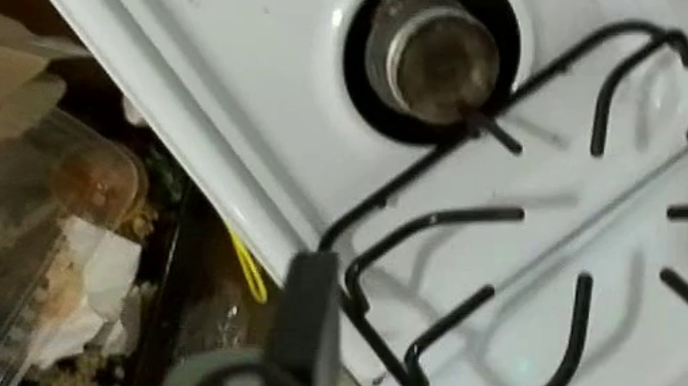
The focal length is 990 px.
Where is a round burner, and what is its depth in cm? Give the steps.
Pixel: (435, 39)
Endpoints: (352, 100), (508, 1)
Size in the image = sqrt((508 - 352)^2 + (100 - 1)^2) = 185 px
Real size: about 10.0 cm
Depth = focal length * real size / size in the image = 990 * 10.0 / 185 = 53.5 cm
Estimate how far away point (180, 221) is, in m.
0.669
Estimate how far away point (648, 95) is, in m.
0.572
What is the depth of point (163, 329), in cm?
64.3
